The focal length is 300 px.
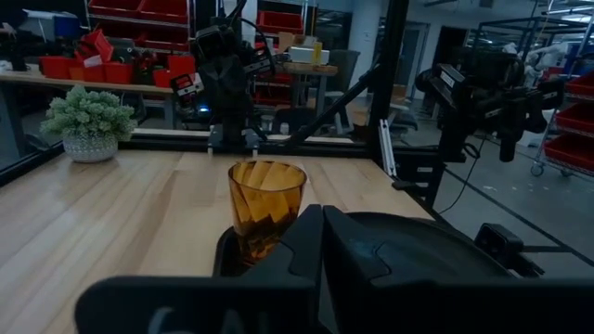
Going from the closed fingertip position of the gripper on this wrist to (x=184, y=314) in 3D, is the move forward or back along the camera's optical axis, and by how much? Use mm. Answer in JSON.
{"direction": "back", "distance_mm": 75}

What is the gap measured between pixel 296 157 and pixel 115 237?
0.479 meters

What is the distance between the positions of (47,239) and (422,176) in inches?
33.19

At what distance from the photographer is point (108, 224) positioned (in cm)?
43.6

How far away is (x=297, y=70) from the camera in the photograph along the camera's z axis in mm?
2367

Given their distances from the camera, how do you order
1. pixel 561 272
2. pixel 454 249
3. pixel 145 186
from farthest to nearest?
pixel 561 272 > pixel 145 186 > pixel 454 249

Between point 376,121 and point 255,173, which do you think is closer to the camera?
point 255,173

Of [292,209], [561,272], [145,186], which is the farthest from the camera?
[561,272]

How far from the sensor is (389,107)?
778 mm

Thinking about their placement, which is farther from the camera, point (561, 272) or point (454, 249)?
point (561, 272)

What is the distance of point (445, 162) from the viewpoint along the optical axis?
0.874m

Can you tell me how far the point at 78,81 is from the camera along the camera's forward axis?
2.054 meters

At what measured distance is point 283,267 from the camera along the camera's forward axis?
6.2cm

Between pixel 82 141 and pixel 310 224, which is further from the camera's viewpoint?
pixel 82 141

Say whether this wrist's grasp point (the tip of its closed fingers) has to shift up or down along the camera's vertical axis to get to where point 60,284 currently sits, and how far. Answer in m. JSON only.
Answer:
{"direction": "down", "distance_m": 0.106}

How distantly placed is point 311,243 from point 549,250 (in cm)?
279.9

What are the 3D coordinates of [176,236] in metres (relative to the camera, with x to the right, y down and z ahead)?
(-0.173, 0.093, 0.424)

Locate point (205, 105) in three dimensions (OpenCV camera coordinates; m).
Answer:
(-0.176, -0.122, 0.563)

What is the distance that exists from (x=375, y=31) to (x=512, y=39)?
1958 millimetres

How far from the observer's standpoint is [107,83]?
207.4cm

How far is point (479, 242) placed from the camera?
16.52 inches

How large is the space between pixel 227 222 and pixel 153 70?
6.948 ft

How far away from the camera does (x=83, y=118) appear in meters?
0.566

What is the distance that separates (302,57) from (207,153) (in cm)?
188.5

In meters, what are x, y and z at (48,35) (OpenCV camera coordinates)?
(-3.047, -1.640, 3.617)

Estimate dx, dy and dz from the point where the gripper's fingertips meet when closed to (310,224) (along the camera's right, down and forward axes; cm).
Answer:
(-0.7, -0.3, -2.2)

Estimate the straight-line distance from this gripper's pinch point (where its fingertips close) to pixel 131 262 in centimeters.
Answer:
35.1
